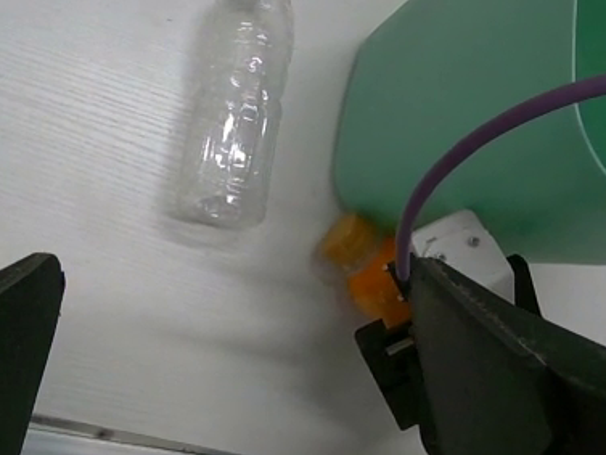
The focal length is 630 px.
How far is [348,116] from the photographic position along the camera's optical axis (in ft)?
1.603

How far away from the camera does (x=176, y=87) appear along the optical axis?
18.01 inches

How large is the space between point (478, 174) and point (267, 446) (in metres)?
0.262

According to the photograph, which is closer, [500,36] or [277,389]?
[500,36]

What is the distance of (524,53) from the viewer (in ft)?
0.953

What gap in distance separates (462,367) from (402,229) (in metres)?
0.219

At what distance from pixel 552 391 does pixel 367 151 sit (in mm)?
367

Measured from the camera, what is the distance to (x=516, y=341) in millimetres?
96

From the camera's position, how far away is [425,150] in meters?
0.370

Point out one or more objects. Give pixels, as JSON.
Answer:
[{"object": "clear bottle", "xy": [232, 113]}]

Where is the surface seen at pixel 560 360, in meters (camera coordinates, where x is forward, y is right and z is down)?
(0.089, 0.035, 0.018)

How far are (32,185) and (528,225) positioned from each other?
0.310m

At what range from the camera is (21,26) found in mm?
417

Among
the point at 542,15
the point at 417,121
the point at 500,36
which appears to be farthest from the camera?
the point at 417,121

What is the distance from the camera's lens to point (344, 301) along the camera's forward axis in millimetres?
501

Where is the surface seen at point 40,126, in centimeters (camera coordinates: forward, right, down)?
(41.9, -18.0, -7.0)

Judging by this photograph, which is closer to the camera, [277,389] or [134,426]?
[134,426]

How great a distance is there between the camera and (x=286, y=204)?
487mm
